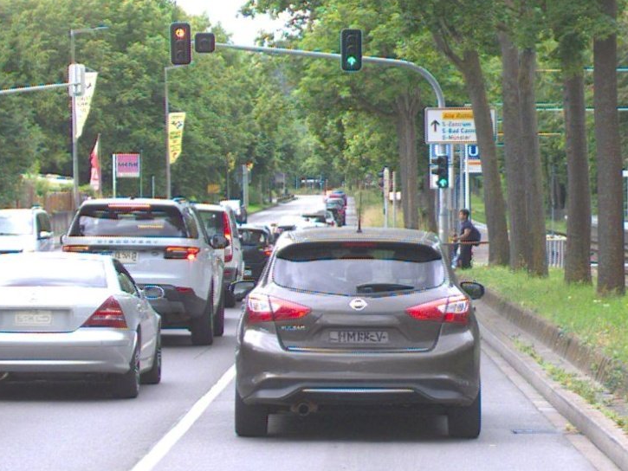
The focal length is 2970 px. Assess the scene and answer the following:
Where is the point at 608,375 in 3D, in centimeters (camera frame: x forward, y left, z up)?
(2781, -276, -130)

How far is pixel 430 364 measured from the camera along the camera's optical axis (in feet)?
66.2

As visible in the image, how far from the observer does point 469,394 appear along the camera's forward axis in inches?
796

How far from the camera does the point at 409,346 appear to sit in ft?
66.3

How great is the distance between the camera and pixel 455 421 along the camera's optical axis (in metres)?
20.9

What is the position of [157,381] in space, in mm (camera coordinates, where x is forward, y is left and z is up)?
(25946, 1362, -1266)

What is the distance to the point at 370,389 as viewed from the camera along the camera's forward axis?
2010 cm

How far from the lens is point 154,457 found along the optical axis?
65.4 feet

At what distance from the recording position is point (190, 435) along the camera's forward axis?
71.4ft

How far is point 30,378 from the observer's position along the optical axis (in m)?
25.7

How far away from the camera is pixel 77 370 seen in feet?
83.8

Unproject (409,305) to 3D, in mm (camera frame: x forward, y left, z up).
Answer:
(20253, -649, -475)
